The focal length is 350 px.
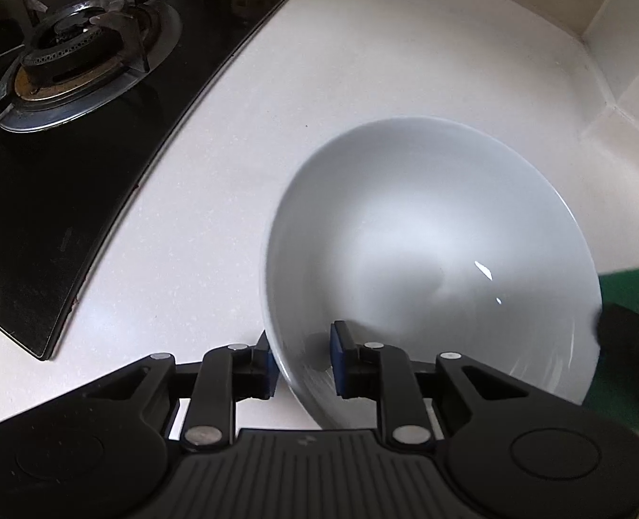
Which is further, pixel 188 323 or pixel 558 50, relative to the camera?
pixel 558 50

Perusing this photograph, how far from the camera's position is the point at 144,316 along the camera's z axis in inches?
6.81

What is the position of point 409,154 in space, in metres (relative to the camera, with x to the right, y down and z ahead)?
(0.044, -0.051, 0.163)

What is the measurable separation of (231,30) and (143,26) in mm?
85

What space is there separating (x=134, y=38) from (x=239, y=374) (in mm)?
238

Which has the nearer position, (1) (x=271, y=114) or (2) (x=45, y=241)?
(2) (x=45, y=241)

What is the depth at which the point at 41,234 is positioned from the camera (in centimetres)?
17.6

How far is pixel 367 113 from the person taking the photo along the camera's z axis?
0.251m

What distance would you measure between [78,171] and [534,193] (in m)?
0.276

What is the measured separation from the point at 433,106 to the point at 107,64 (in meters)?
0.275

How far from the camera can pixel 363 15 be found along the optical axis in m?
0.308

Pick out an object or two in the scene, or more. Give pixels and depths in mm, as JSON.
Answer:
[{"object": "black stove", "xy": [49, 154], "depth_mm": 197}]

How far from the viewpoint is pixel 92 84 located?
0.692ft

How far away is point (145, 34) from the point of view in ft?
0.794

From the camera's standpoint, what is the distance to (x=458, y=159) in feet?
0.533

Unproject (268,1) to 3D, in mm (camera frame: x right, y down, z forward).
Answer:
(-52, -266, 294)

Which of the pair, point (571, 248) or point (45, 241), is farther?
point (45, 241)

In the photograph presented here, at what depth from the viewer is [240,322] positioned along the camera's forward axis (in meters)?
0.180
